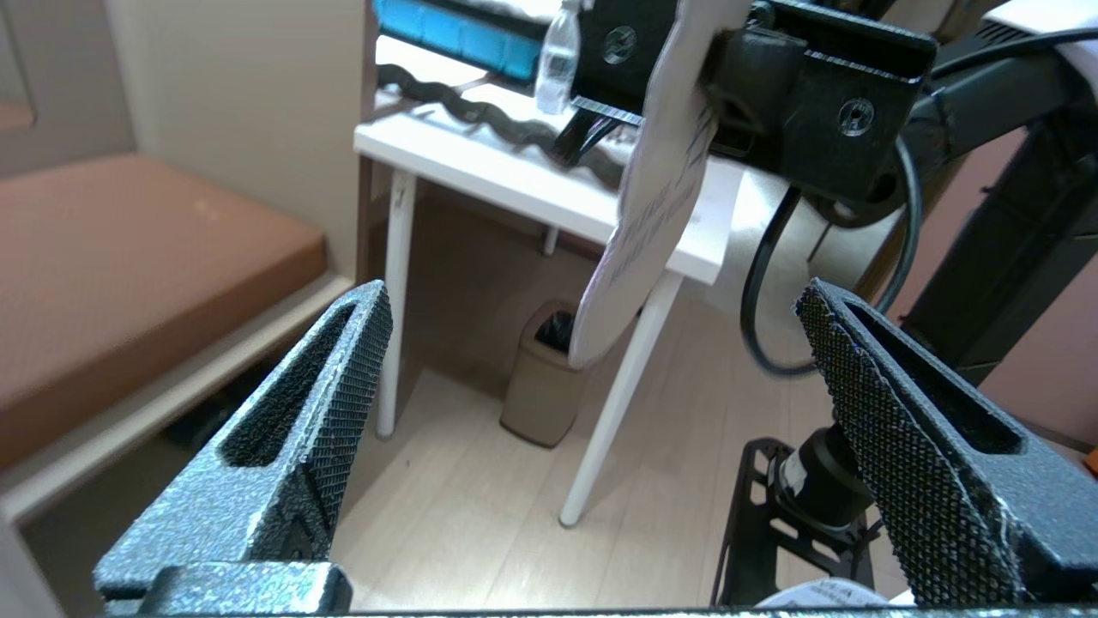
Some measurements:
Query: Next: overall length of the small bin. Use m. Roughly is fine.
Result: 0.4
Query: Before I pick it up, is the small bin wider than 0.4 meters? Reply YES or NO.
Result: NO
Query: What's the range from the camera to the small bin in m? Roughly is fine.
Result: 1.3
